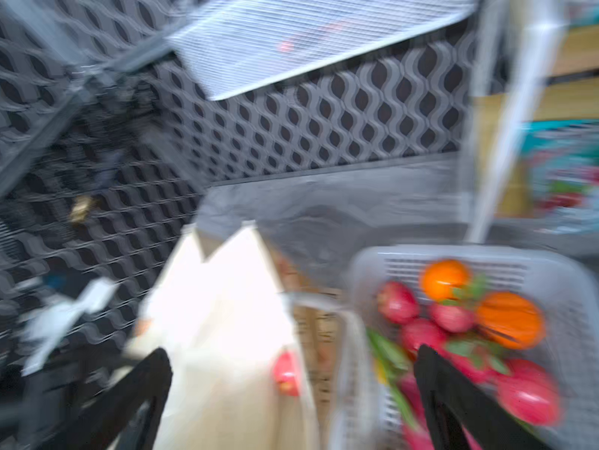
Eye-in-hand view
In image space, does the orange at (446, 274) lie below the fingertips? No.
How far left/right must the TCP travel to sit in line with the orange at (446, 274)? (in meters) It's 0.199 m to the right.
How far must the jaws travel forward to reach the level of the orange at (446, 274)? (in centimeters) 19.3 cm ahead.
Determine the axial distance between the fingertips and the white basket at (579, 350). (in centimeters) I'd say 11.4 cm.
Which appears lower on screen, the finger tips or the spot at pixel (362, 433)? The spot at pixel (362, 433) is lower in the shot.
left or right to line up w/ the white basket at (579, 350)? Right!
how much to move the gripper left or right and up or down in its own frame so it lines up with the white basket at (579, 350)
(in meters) You'd move 0.305 m to the right and 0.148 m down.
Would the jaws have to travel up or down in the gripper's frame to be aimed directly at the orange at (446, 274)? To aim directly at the orange at (446, 274), the end effector must shift, in its own frame, down.
